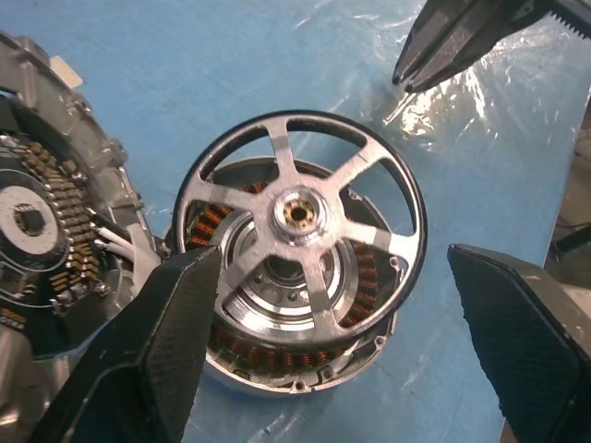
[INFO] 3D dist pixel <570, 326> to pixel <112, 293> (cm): 10.2
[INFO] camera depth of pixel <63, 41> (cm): 21.6
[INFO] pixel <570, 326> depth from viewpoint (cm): 6.0
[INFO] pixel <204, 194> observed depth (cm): 12.9
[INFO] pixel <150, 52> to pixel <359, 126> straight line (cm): 17.2
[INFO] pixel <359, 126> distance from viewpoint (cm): 13.0
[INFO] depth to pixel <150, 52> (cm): 23.0
